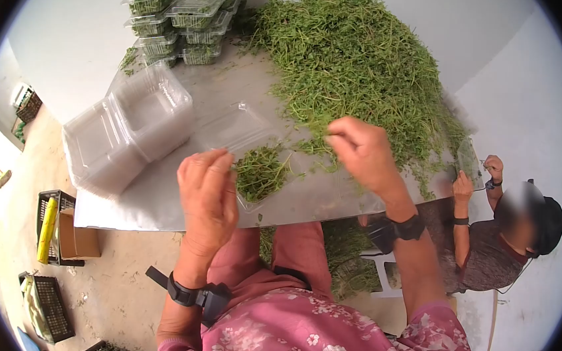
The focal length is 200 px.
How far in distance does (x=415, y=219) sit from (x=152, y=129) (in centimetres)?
41.1

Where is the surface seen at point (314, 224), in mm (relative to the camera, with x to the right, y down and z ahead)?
(88, 130, 523)

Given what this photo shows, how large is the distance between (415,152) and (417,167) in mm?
54

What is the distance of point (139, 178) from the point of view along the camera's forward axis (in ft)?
1.059

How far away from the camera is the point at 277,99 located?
18.57 inches

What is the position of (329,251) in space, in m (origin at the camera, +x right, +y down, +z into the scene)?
(0.278, 0.431, 1.076)

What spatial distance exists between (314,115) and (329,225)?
2.557 feet

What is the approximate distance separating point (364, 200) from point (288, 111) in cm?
26.6

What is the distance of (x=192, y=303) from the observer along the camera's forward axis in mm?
241

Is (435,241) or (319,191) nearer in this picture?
(319,191)

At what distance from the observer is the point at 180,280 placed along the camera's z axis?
0.237 m

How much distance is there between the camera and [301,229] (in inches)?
20.51

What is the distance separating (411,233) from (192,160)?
323 millimetres

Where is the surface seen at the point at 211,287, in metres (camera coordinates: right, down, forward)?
(-0.103, 0.165, 0.257)

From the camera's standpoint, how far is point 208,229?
0.736ft

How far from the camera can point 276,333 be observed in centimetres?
22.1

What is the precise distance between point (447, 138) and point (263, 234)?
3.434 feet

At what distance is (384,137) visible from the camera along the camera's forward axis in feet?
0.786

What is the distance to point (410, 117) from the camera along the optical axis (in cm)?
49.2
